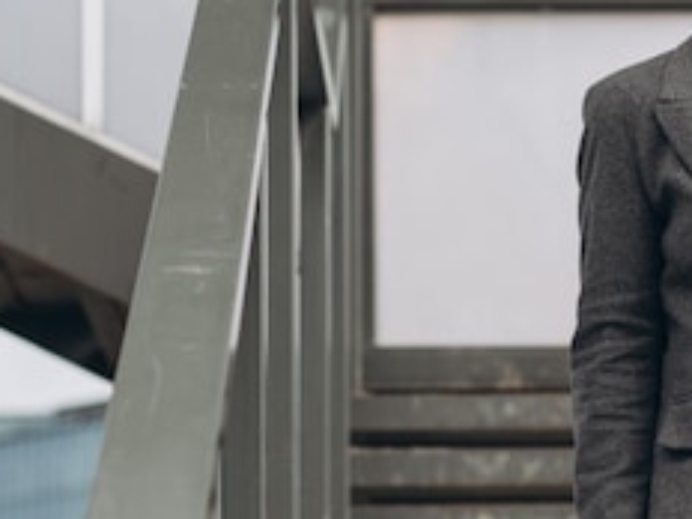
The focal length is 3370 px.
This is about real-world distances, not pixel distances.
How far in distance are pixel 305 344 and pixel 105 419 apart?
2915mm

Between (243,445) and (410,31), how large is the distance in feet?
16.9

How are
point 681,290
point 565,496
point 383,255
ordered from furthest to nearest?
1. point 383,255
2. point 565,496
3. point 681,290

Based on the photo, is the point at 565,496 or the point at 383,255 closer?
the point at 565,496

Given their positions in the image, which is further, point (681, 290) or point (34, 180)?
point (34, 180)

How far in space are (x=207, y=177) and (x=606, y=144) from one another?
1.50 ft

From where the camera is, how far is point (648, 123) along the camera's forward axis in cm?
365

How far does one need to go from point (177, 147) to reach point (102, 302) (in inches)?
163

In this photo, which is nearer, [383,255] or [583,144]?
[583,144]

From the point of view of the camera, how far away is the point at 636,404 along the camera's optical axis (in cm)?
358

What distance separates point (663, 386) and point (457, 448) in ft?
13.2

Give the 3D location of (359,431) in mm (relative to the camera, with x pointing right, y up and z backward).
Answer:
(31, -387, -7625)

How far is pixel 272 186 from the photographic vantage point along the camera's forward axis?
4.95m

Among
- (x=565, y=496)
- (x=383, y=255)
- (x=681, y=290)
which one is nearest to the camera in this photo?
(x=681, y=290)

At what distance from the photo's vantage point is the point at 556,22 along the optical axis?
9.52m

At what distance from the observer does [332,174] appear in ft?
22.3

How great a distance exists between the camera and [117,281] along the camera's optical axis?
7619 mm

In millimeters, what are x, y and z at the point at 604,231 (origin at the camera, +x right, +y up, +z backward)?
(280, 31, -3648)

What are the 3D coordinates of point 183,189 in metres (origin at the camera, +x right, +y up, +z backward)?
(-0.18, 0.08, -3.77)

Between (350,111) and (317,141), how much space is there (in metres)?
2.08

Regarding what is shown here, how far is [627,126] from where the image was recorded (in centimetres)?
367

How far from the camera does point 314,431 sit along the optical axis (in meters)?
6.18

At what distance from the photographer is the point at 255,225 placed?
4411mm
